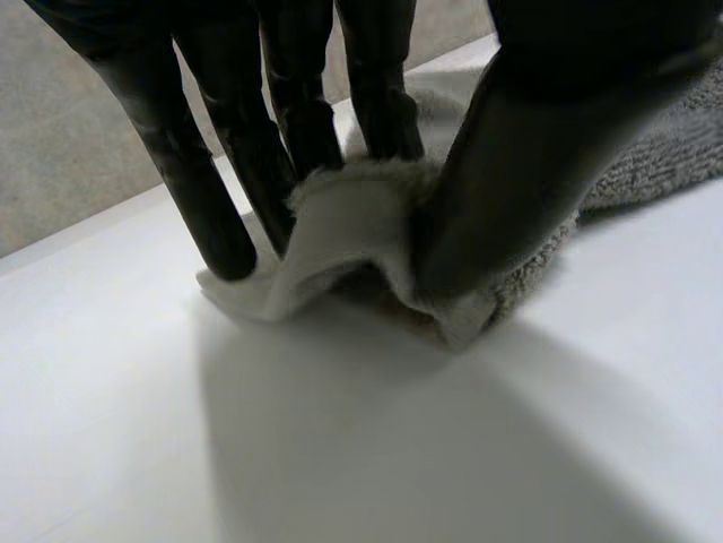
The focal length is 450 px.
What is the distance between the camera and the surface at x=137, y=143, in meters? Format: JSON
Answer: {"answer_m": 0.566}
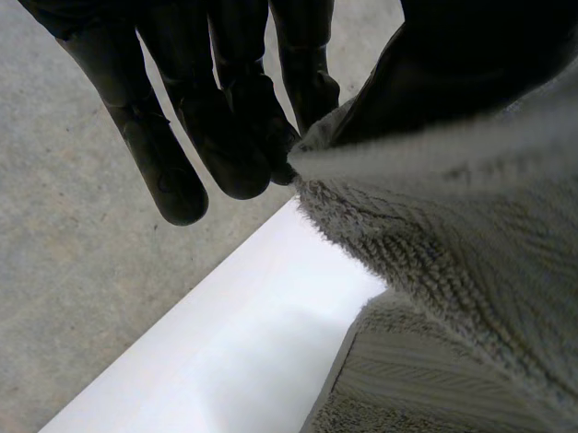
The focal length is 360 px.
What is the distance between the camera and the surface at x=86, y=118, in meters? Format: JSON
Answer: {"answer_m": 0.452}
